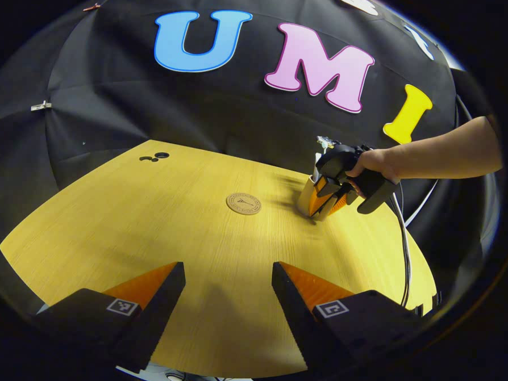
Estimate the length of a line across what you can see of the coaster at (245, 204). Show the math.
Real size: about 8.6 cm
Edge pixels: (227, 203), (260, 203)
Size in the image = 260 - 227 = 33 px
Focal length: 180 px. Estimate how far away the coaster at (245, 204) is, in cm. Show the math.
Distance from the camera = focal length * real size / size in the image = 180 * 8.6 / 33 = 46.9 cm
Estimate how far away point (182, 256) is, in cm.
27.5
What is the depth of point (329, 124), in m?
0.536
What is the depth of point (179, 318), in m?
0.174
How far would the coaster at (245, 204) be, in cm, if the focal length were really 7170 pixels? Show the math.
Distance from the camera = focal length * real size / size in the image = 7170 * 8.6 / 33 = 1868.5 cm
